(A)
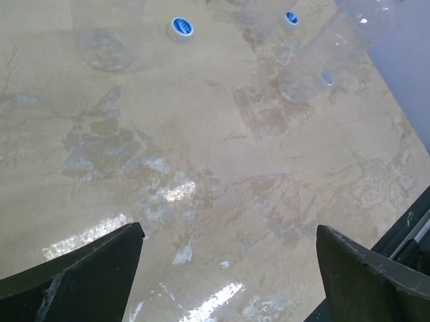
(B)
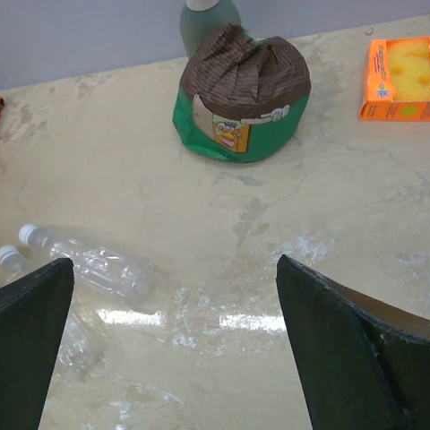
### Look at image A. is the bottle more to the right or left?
right

